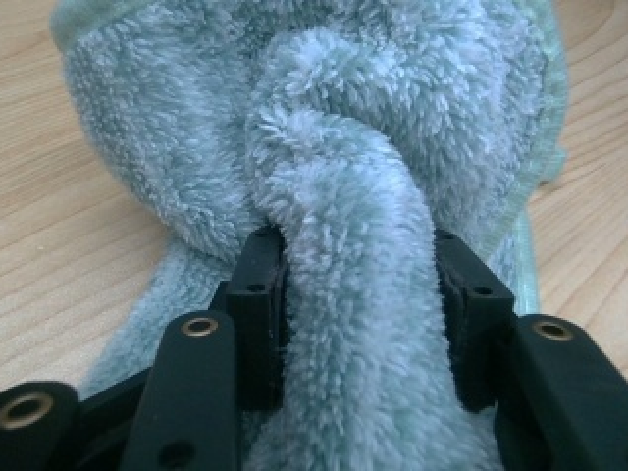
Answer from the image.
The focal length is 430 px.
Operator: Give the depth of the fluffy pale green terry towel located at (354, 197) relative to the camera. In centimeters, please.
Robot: Its depth is about 7.8 cm.
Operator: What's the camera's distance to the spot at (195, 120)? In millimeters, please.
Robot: 92 mm.
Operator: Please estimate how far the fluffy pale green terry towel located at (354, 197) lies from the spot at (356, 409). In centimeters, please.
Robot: Estimated: 3.6 cm.
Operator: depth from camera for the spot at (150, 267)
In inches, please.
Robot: 4.8 in.
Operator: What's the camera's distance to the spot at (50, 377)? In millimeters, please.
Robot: Roughly 102 mm.
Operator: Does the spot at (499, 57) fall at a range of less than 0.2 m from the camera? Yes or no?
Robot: Yes
